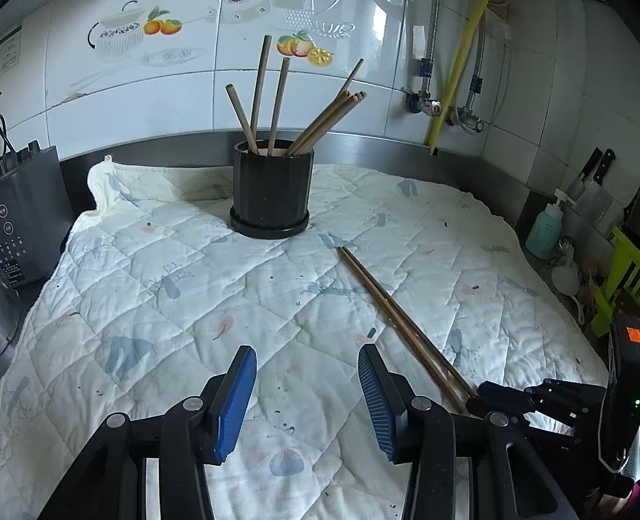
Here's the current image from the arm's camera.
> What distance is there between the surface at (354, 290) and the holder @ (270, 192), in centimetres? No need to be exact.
15 centimetres
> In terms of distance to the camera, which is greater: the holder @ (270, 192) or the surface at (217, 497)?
the holder @ (270, 192)
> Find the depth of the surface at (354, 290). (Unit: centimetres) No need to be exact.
29 centimetres
